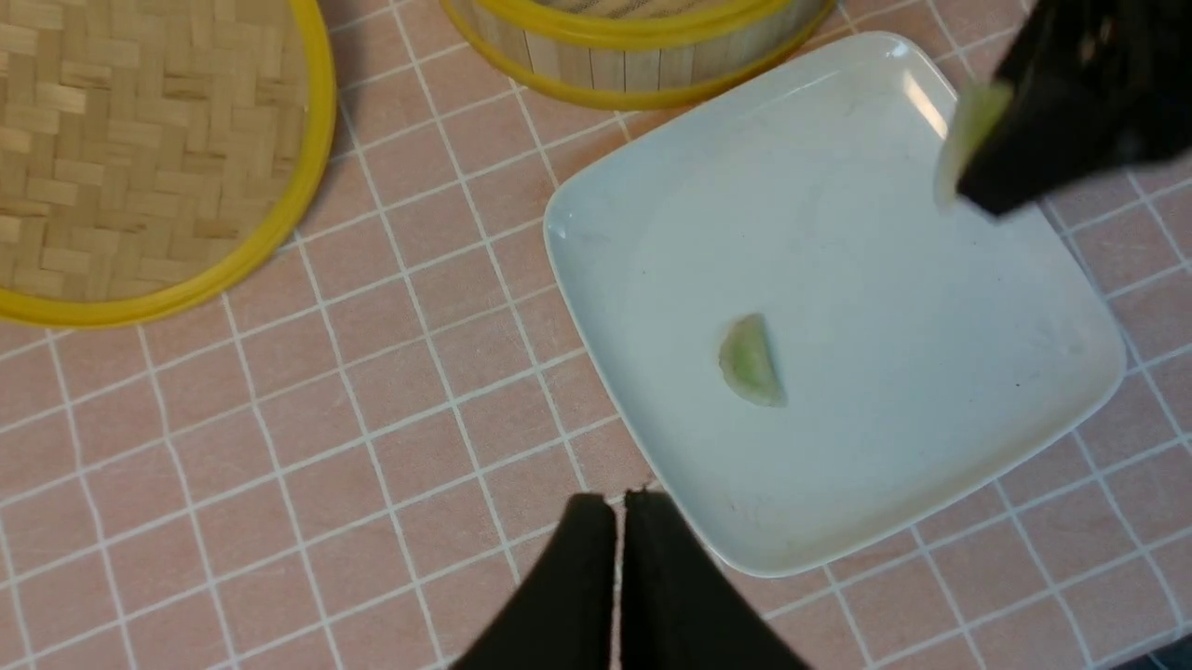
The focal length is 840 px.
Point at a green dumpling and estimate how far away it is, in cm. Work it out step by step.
Pixel: (747, 366)
Endpoints: (736, 322), (759, 405)
Size in the image = sqrt((759 - 736)^2 + (405 - 322)^2) = 86 px
True size ≈ 4.4 cm
Distance = focal length * true size / size in the image = 840 * 4.4 / 86 = 43.0 cm
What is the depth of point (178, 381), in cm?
44.7
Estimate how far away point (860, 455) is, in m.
0.419
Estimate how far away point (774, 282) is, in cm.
44.1
